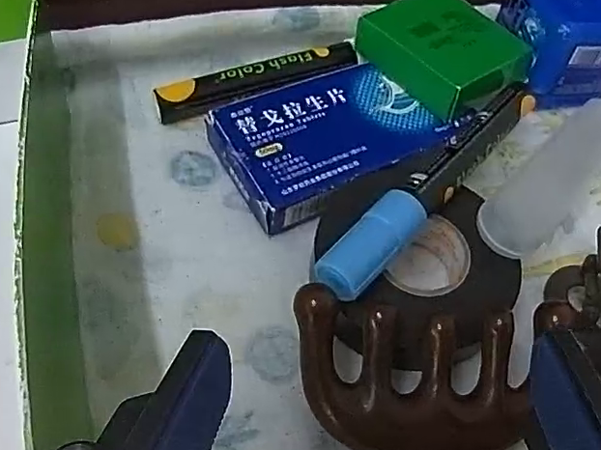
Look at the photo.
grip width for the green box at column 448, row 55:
63 millimetres
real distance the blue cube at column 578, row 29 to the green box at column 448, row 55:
64 millimetres
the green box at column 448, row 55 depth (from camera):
247 millimetres
